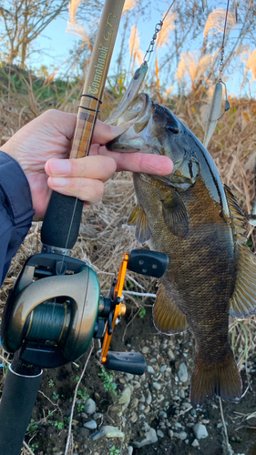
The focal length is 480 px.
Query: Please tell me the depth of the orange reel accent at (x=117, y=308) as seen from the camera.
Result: Approximately 366 mm.
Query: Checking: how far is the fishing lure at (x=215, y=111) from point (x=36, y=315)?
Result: Approximately 283 mm.
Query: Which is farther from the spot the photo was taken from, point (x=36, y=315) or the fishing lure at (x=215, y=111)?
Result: The fishing lure at (x=215, y=111).
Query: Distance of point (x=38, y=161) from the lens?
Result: Approximately 464 mm.
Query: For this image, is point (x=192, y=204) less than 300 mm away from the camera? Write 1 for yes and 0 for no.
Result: 0
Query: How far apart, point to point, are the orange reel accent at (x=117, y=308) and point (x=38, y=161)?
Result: Approximately 178 mm.
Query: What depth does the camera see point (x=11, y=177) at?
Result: Approximately 410 mm.
